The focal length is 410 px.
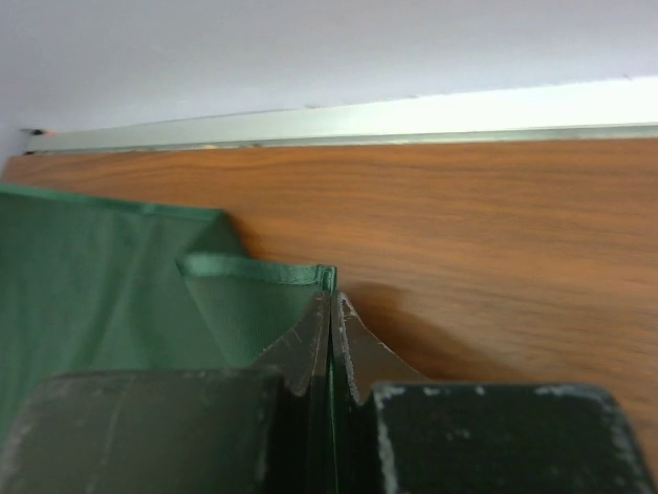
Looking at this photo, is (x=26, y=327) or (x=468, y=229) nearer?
(x=468, y=229)

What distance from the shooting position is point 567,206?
0.478 feet

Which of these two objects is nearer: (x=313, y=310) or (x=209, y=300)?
(x=313, y=310)

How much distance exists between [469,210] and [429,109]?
66mm

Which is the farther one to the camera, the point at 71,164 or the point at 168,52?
the point at 71,164

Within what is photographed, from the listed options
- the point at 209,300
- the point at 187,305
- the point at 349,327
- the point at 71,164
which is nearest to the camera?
the point at 349,327

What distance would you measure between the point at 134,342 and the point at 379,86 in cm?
20.2

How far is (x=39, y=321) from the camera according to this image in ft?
1.04

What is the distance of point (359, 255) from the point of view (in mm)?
186

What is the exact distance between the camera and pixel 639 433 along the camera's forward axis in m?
0.12

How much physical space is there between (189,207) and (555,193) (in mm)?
205

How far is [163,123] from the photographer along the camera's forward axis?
0.35 metres

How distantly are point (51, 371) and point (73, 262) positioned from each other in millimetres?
81

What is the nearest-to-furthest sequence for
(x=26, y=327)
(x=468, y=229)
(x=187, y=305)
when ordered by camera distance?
(x=468, y=229), (x=187, y=305), (x=26, y=327)

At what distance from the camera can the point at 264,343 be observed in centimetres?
18.6

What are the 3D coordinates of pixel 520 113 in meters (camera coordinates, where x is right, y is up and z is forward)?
(0.082, 0.057, 0.174)

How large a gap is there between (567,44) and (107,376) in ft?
0.62

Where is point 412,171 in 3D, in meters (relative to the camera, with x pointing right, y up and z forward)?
(0.037, 0.034, 0.185)

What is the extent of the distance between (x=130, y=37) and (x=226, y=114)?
76 mm

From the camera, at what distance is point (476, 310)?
0.497ft

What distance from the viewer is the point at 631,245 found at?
13.1 centimetres

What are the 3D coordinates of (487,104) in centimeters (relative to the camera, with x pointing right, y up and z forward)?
(7.2, 6.5, 18.6)

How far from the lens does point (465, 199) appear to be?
0.17m
